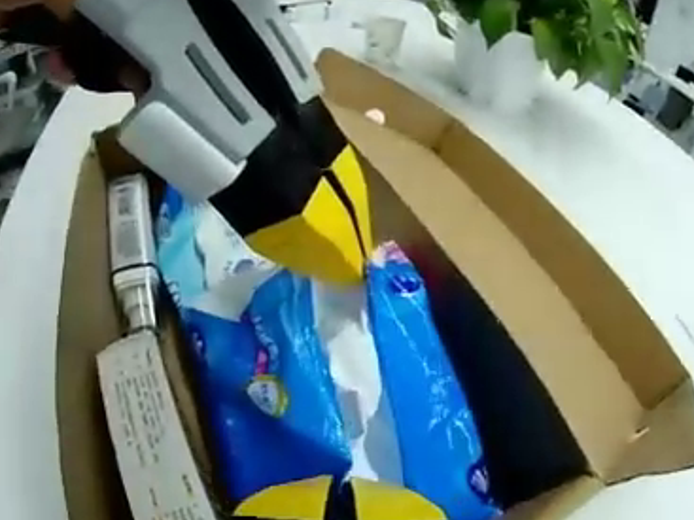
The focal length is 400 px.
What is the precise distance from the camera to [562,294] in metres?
0.252

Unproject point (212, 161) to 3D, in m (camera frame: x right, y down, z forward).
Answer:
(-0.032, -0.024, 0.092)

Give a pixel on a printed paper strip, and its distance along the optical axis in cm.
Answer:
[157,458], 11.1 cm

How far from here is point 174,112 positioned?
0.083 meters

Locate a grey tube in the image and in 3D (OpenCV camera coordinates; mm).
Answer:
(133,250), at (-126, -7, 213)

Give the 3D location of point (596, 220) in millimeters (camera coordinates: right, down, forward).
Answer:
(261, -46, 360)

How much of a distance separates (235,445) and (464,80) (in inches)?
23.05

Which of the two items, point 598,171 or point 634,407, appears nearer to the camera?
point 634,407

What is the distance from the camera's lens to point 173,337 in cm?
20.9

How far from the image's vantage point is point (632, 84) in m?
3.157

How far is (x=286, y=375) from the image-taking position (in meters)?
0.127

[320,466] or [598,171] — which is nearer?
[320,466]

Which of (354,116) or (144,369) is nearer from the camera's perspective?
(144,369)

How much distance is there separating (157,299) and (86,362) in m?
0.078

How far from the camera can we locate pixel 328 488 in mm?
95

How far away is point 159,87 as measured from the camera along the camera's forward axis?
0.078 m

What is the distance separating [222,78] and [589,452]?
0.511 ft

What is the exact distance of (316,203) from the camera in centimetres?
11.6

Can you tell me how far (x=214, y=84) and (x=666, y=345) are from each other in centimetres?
27.2

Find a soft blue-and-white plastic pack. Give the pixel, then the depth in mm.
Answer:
(280, 373), 129 mm

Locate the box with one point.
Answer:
[621, 373]
